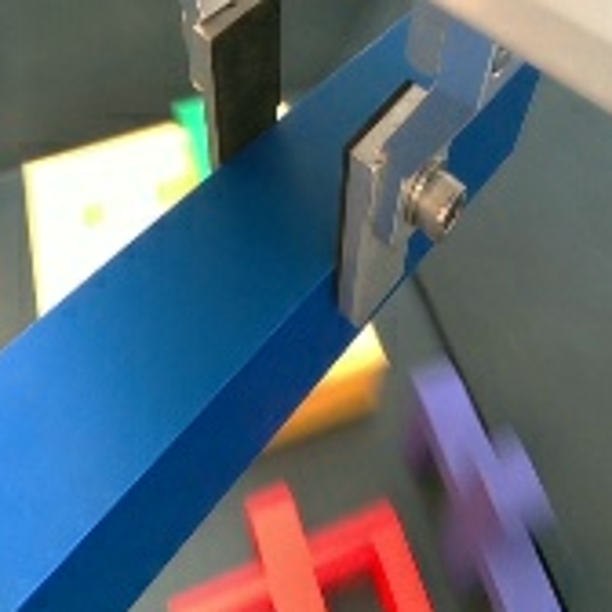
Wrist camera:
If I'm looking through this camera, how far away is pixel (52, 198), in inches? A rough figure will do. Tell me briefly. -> The depth of pixel (52, 198) is 18 inches.
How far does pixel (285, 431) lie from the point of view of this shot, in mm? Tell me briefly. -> From the viewpoint of this photo, pixel (285, 431) is 424 millimeters away.
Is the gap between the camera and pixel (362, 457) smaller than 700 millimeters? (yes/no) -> Yes
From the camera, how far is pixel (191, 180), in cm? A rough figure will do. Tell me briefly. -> Relative to the camera, pixel (191, 180) sits at a depth of 48 centimeters.
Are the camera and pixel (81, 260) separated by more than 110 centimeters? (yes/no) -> No
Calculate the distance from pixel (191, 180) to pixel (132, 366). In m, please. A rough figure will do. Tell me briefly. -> The distance from pixel (191, 180) to pixel (132, 366) is 0.38 meters.
